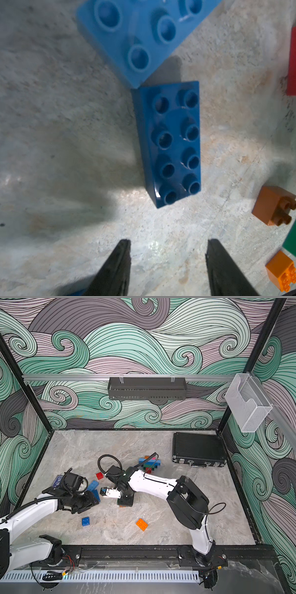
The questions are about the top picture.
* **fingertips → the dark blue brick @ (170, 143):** 2.2 in
